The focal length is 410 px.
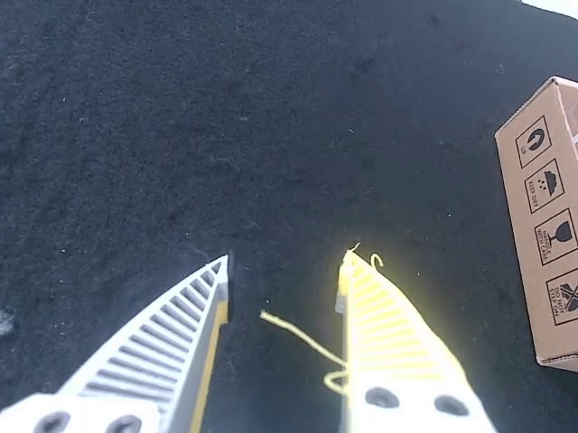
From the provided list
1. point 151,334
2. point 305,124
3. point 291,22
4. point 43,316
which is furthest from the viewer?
point 291,22

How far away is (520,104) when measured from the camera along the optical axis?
0.303m

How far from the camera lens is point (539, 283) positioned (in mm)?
214

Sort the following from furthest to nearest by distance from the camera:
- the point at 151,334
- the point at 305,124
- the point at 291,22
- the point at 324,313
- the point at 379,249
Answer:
1. the point at 291,22
2. the point at 305,124
3. the point at 379,249
4. the point at 324,313
5. the point at 151,334

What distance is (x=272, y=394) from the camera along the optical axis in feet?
0.570

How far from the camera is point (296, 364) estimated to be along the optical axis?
0.182 m

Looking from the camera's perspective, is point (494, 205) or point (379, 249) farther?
point (494, 205)

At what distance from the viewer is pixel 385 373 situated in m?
0.087

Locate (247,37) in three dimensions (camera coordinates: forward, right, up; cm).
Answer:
(27.8, -2.1, 11.7)

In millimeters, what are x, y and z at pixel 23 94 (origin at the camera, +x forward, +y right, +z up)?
(217, -135, 62)

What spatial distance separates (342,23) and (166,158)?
0.587ft

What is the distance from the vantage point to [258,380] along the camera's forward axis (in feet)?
0.575

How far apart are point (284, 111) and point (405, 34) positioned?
0.447ft

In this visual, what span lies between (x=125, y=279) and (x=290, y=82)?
0.523ft

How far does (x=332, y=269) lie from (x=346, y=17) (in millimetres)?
206

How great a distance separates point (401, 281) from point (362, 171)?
68 millimetres

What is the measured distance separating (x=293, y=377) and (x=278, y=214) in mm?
80

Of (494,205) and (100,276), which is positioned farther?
(494,205)

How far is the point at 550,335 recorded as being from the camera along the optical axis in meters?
0.201

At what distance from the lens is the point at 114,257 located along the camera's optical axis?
18.5 cm

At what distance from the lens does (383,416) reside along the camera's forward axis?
0.240ft

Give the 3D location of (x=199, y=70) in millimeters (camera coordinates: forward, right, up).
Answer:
(254, -49, 86)

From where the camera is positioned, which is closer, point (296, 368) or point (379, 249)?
point (296, 368)
